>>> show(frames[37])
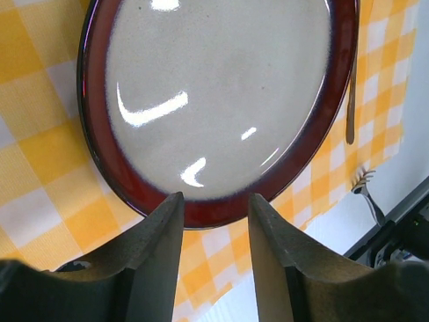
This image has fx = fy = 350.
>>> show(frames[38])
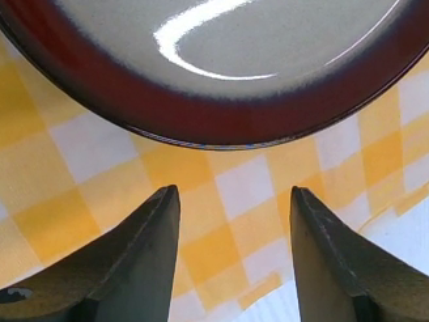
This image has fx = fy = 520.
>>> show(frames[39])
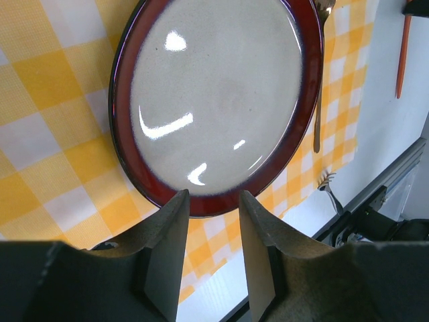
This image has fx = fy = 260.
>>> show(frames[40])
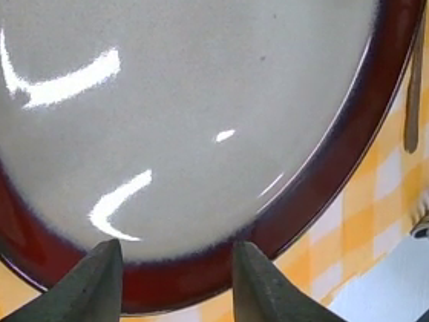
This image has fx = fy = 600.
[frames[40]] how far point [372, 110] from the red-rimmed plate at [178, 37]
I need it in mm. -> 113 mm
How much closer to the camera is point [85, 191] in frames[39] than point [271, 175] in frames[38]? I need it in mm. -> 57 mm
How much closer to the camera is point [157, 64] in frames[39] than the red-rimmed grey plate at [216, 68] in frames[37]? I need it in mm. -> 37 mm
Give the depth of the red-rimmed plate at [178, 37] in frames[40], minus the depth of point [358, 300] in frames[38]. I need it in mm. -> 126 mm
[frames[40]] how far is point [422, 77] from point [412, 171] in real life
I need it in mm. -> 62 mm
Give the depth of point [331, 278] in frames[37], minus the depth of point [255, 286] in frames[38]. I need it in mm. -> -198 mm
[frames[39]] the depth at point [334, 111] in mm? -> 333 mm
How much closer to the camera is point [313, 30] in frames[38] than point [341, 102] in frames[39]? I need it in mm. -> 140 mm
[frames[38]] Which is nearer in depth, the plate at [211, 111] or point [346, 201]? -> The plate at [211, 111]
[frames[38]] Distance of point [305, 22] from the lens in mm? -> 191 mm
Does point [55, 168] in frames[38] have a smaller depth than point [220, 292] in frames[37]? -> Yes
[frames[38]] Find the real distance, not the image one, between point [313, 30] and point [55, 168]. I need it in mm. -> 108 mm
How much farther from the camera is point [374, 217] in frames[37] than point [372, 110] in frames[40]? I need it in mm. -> 205 mm
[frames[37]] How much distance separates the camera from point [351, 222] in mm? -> 439 mm
